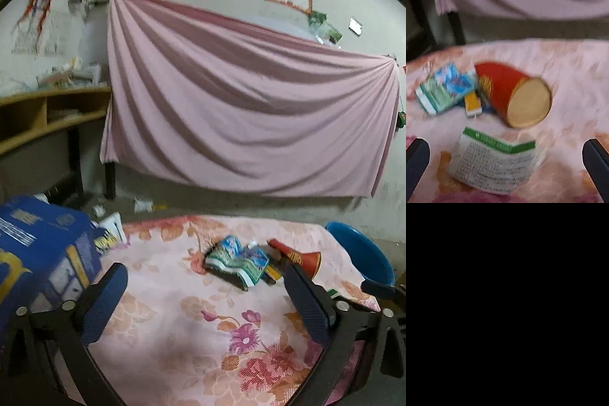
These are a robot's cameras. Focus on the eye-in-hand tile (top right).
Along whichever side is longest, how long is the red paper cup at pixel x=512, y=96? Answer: About 2.9 in
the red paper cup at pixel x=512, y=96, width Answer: About 1.9 in
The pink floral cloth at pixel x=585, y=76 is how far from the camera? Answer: About 8.5 in
